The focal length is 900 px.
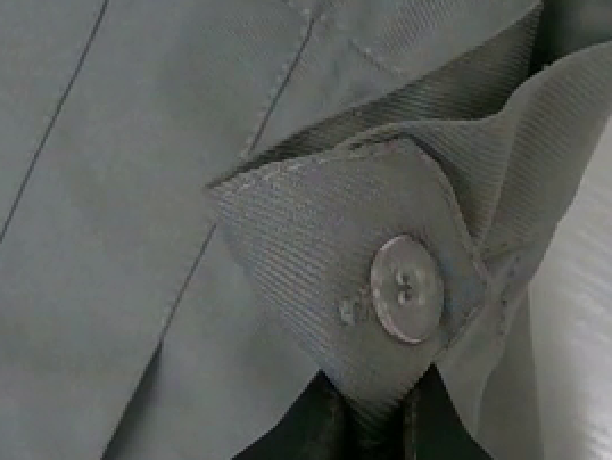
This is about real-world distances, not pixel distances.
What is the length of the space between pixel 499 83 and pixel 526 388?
95mm

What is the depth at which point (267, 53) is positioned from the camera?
204mm

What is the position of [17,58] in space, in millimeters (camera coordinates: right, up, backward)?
(-67, 40, -219)

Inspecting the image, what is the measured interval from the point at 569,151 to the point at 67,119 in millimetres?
121

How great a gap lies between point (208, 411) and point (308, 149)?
118 millimetres

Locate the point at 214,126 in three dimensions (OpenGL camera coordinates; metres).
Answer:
(-0.020, 0.024, -0.210)

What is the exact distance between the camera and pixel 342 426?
109 millimetres

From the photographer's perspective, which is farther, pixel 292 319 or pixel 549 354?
pixel 549 354

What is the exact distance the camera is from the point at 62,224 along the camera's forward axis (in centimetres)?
22.8

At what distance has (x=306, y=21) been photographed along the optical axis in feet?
0.656

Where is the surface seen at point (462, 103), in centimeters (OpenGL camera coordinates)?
(2.7, 2.2, -15.4)

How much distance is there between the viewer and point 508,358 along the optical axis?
222 mm

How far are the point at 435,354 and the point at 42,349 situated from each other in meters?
0.140

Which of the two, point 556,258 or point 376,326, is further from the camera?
point 556,258

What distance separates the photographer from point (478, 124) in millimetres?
136

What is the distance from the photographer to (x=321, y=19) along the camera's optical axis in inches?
7.82

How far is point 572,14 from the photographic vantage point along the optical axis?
18.1 centimetres

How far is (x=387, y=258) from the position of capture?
12.4cm

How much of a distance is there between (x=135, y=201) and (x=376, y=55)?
0.069 meters

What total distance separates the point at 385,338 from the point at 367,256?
0.039ft
